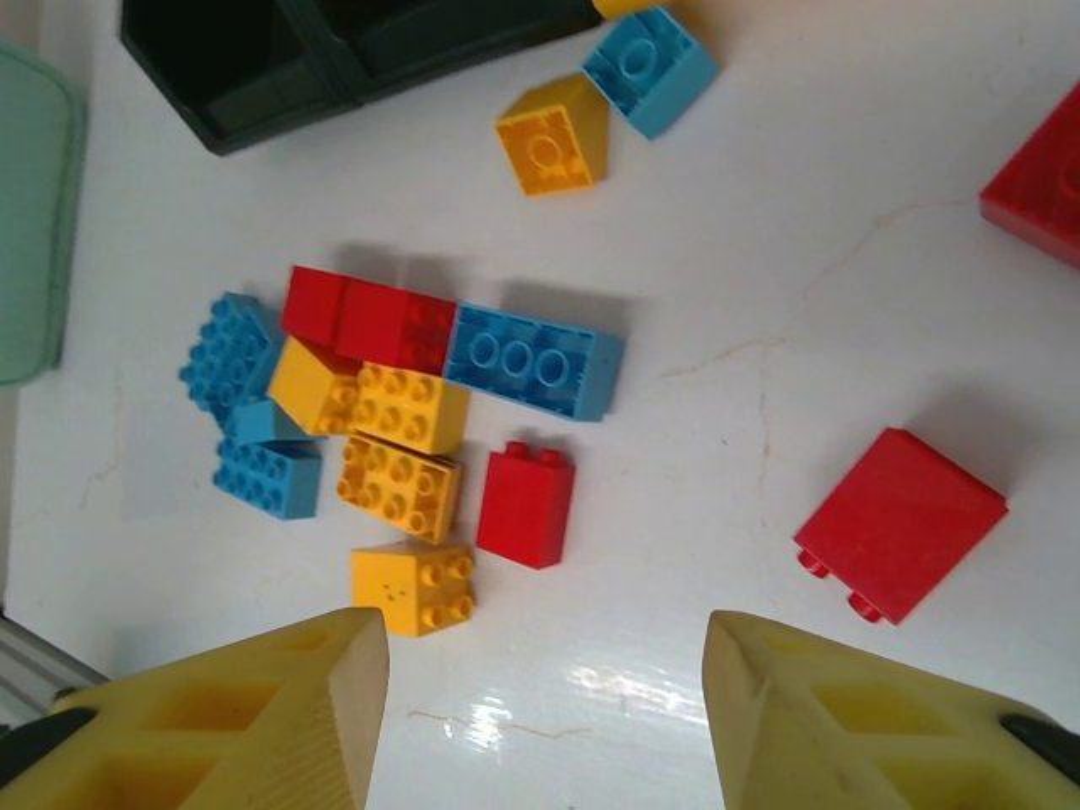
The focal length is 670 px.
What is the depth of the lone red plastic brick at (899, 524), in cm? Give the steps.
Actual size ~ 3.9 cm
Endpoints: (847, 586), (952, 463)
Size in the image = sqrt((952 - 847)**2 + (586 - 463)**2) = 162 px
Depth = focal length * actual size / size in the image = 670 * 3.9 / 162 = 16.1 cm
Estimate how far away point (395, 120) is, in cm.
31.8
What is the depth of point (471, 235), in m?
0.286
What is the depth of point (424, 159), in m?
0.305
